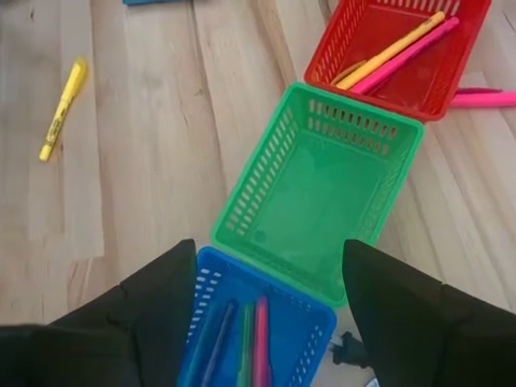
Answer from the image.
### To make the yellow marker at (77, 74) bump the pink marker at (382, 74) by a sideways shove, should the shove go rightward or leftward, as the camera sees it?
rightward

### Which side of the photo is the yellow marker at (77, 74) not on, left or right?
right

